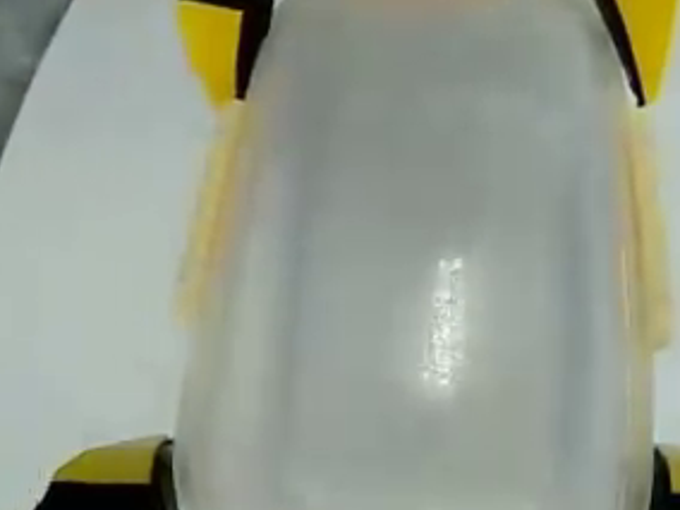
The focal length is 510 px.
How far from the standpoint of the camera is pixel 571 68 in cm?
18.3

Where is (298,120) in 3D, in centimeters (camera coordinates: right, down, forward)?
(-1.8, -5.4, 20.0)

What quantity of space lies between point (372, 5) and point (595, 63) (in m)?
0.10

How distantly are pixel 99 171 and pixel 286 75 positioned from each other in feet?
0.36

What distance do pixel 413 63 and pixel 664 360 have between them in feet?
0.51

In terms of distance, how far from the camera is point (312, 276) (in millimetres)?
178

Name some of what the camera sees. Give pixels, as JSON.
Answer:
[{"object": "side latches", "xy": [204, 209]}]

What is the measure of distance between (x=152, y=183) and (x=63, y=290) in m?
0.07

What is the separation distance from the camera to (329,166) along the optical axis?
0.19 m

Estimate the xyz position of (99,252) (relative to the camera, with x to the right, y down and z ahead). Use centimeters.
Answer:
(-11.3, 0.0, 21.9)

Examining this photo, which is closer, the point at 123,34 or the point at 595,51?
the point at 595,51

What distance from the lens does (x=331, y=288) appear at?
0.577 ft

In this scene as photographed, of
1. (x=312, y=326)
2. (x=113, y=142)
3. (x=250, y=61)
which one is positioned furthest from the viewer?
(x=113, y=142)

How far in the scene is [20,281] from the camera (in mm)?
224

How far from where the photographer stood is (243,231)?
189 mm

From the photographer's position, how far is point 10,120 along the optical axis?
28.3 cm

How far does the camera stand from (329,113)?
0.20m

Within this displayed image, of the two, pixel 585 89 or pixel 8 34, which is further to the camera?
pixel 8 34
